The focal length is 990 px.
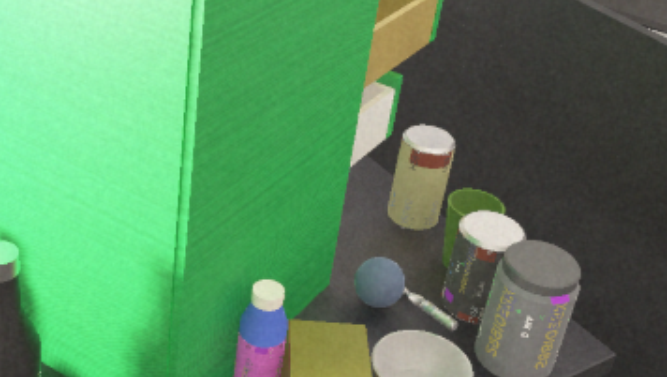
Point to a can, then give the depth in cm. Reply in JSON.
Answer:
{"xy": [420, 177], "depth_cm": 121.8}

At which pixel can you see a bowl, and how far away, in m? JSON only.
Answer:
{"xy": [420, 370], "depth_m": 1.043}

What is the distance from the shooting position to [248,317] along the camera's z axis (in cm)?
92.9

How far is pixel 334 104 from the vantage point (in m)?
0.962

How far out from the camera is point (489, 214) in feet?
3.667

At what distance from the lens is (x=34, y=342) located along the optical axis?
793 mm

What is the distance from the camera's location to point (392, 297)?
1.099 metres

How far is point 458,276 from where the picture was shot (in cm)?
110.5

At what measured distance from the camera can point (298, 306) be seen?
42.92 inches

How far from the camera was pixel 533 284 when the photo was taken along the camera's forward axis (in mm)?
985
